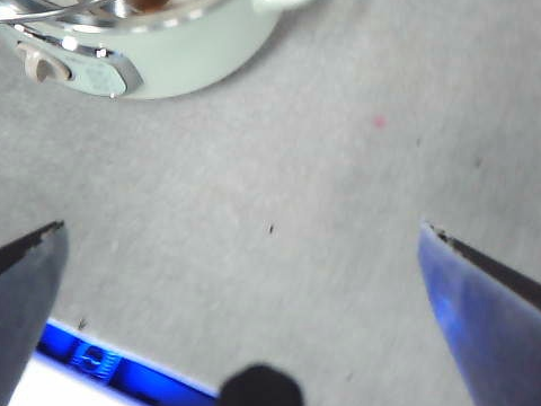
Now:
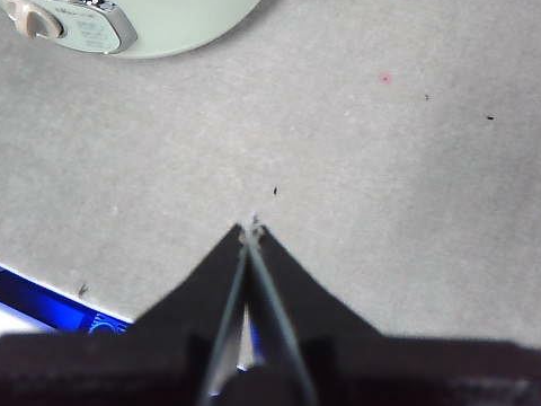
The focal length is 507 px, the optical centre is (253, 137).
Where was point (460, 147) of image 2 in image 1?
[449, 191]
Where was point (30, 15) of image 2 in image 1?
[41, 62]
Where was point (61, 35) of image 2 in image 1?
[69, 79]
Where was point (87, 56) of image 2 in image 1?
[92, 97]
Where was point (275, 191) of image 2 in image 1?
[271, 229]
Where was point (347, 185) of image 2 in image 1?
[341, 226]
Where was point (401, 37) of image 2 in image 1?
[395, 83]
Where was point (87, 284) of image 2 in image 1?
[86, 319]
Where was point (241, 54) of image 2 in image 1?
[241, 95]
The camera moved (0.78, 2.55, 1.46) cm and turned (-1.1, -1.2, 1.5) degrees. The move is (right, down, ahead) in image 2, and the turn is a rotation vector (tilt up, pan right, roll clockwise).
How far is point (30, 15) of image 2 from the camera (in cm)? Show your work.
Same point in image 1: (41, 62)
Lens distortion: small
With the camera's turn undone = (41, 62) rotated by (1.1, 1.2, -1.5) degrees = (51, 58)
Disparity in y = 58 - 15 = 43 px
Pixels from centre = 58 - 137 = -79 px
Depth = (focal length · move down - pixels from centre · move ahead) / disparity = (507 · 2.55 - (-79) · 1.46) / 43 = (1292.85 - (-115.34)) / 43 = 1408.19 / 43 = 32.7 cm
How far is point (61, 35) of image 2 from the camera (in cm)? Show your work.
Same point in image 1: (69, 79)
Lens distortion: small
With the camera's turn undone = (69, 79) rotated by (1.1, 1.2, -1.5) degrees = (79, 74)
Disparity in y = 74 - 35 = 39 px
Pixels from centre = 74 - 137 = -63 px
Depth = (focal length · move down - pixels from centre · move ahead) / disparity = (507 · 2.55 - (-63) · 1.46) / 39 = (1292.85 - (-91.98)) / 39 = 1384.83 / 39 = 35.5 cm
